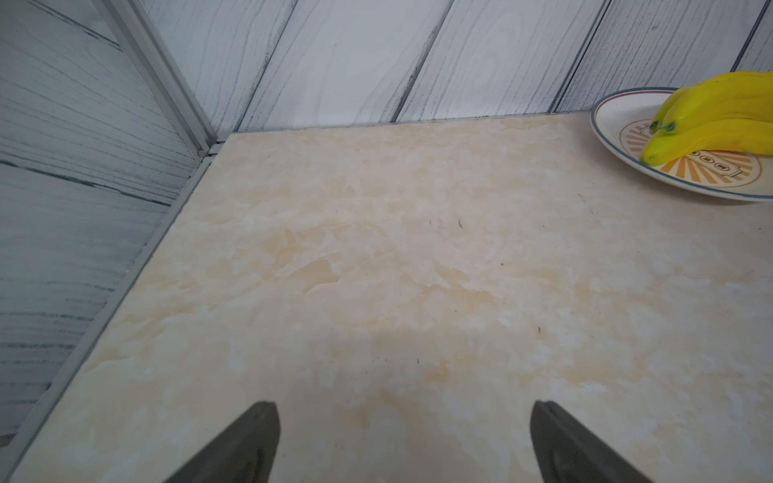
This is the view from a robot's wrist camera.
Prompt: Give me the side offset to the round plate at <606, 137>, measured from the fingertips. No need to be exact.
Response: right: 23 centimetres

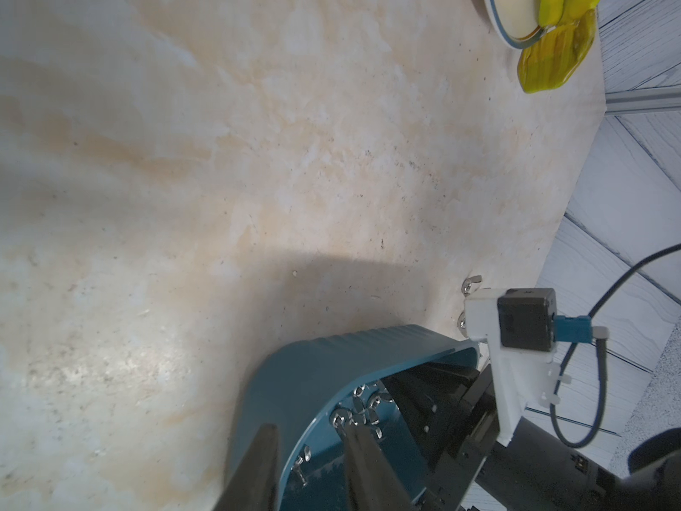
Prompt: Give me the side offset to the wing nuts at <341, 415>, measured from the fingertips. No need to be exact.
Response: right: 4 centimetres

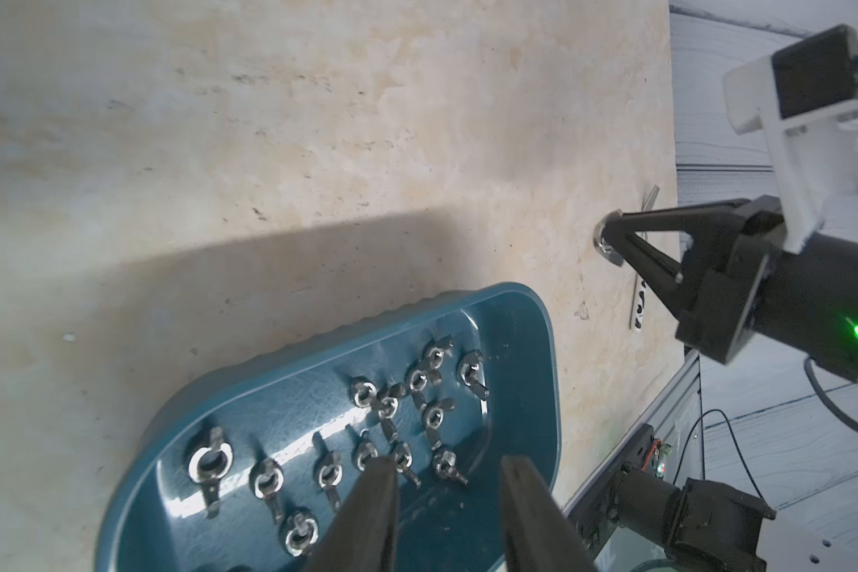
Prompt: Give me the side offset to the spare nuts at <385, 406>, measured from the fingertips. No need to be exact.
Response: left: 3 centimetres

